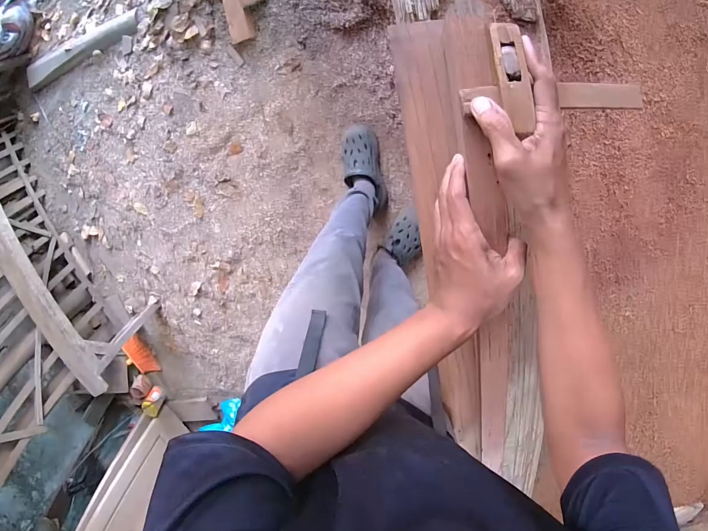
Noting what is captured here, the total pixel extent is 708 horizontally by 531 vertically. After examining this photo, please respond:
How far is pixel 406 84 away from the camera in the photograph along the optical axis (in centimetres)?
37.7

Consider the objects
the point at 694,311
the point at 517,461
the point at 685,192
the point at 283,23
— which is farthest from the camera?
the point at 283,23

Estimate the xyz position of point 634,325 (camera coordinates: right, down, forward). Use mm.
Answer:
(484, 98, 508)

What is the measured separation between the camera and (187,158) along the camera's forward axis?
128.4cm

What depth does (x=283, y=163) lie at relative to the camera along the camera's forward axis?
1240 mm

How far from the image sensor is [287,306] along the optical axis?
2.094ft

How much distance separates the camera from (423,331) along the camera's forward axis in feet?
1.138

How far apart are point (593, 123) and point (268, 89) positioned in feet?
3.259

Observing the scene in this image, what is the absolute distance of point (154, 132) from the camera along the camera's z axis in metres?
1.271

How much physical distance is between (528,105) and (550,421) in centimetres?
30.9

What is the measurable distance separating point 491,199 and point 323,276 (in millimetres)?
423

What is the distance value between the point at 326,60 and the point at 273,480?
1091 millimetres

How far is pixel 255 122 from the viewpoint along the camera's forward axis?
1187mm

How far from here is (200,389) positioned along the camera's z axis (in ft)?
6.038

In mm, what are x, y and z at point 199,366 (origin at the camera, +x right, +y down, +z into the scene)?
(-813, 504, 1767)

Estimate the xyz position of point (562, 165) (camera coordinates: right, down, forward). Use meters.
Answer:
(0.170, -0.087, 0.268)

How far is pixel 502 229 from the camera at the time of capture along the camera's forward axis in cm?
34.8

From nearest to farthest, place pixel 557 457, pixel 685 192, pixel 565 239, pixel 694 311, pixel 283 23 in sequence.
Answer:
pixel 565 239, pixel 557 457, pixel 685 192, pixel 694 311, pixel 283 23

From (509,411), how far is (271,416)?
0.480 m

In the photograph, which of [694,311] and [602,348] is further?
[694,311]

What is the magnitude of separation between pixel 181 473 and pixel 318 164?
111.4 centimetres

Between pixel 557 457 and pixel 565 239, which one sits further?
pixel 557 457

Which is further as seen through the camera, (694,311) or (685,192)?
(694,311)
